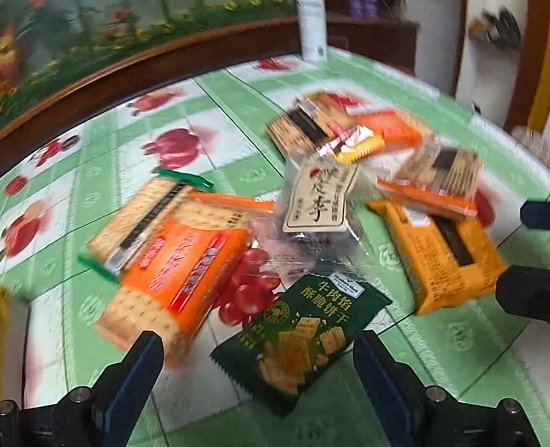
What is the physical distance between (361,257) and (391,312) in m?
0.04

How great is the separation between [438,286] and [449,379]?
2.09 inches

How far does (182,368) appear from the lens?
0.457 feet

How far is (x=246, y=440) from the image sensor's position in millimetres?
112

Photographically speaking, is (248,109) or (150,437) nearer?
(150,437)

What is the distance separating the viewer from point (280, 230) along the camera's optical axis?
181 mm

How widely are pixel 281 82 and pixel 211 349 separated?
384 millimetres

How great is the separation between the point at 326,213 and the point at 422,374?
10.4 centimetres

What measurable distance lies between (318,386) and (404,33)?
5.252 ft

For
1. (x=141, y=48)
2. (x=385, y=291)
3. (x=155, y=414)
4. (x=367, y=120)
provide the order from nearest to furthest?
(x=155, y=414)
(x=385, y=291)
(x=367, y=120)
(x=141, y=48)

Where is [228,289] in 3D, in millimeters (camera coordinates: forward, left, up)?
(172, 28, -40)

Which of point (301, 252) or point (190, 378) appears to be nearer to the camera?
point (190, 378)

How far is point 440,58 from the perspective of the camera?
1183mm

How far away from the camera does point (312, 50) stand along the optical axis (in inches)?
17.82

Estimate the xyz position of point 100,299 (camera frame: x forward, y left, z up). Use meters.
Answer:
(0.173, 0.122, -0.051)

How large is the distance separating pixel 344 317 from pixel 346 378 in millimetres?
32

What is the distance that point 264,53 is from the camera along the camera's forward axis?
111.3 centimetres

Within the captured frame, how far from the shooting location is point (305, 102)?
10.48 inches

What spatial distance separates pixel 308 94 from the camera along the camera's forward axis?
1.193 feet

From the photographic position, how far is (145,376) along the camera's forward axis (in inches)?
3.11

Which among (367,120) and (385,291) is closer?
(385,291)

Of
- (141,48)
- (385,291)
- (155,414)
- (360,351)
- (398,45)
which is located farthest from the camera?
(398,45)

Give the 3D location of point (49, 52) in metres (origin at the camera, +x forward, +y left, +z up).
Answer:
(0.718, 0.826, 0.689)
